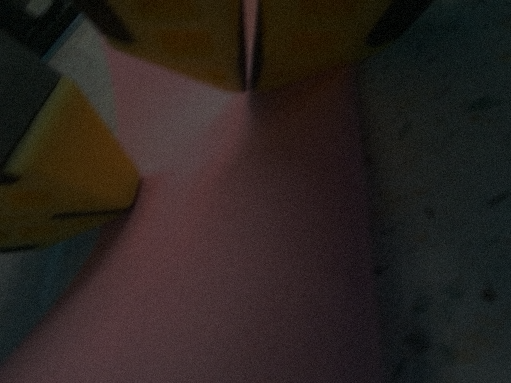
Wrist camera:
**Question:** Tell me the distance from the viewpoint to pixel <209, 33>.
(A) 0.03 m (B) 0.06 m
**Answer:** B

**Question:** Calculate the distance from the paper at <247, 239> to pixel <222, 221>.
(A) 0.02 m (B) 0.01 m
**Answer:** B

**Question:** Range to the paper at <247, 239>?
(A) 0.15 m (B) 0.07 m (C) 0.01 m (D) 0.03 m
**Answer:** B

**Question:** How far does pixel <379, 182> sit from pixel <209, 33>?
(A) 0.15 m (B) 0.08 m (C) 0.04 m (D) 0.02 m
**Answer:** C

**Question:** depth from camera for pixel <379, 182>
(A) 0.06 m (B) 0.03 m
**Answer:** A

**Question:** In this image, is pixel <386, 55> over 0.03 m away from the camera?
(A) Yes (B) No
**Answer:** A

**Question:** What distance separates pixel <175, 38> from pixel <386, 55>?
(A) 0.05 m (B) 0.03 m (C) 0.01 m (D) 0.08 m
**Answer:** A

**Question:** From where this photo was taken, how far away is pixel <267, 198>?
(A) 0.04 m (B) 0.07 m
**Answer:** B

